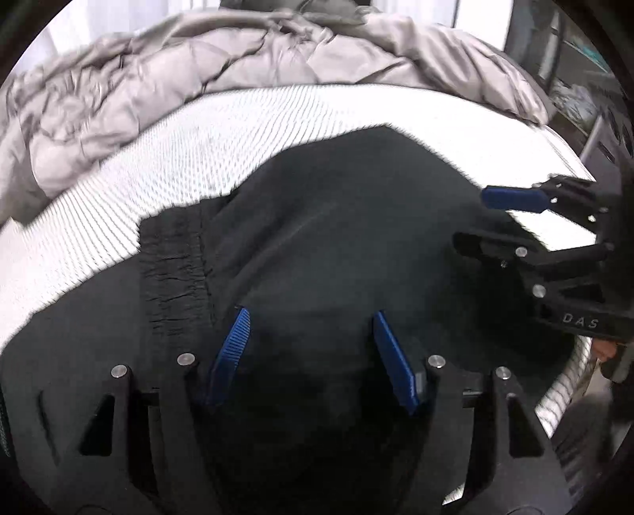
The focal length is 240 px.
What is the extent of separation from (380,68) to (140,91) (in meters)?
0.560

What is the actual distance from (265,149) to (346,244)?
20.1 cm

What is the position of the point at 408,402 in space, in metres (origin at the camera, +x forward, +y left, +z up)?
(0.065, -0.032, -0.048)

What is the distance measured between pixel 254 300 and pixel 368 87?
0.561 metres

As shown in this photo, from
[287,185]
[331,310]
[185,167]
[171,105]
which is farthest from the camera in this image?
[171,105]

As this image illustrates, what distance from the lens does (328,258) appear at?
0.157 m

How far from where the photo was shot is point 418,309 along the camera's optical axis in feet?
0.452

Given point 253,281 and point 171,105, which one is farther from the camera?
point 171,105

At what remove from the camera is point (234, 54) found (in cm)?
43.0

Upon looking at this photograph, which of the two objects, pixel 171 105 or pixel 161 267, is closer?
pixel 161 267

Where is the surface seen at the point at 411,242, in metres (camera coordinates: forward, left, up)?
(0.164, -0.072, 0.009)

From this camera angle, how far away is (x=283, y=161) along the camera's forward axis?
0.212 metres

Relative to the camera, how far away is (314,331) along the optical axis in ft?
0.434

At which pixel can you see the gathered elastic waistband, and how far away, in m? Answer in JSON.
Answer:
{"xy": [174, 273], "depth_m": 0.158}

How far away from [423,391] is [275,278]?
10.6 cm

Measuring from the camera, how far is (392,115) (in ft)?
1.225

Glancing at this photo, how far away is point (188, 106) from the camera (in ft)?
1.381

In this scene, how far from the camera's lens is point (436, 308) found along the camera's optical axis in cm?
13.7
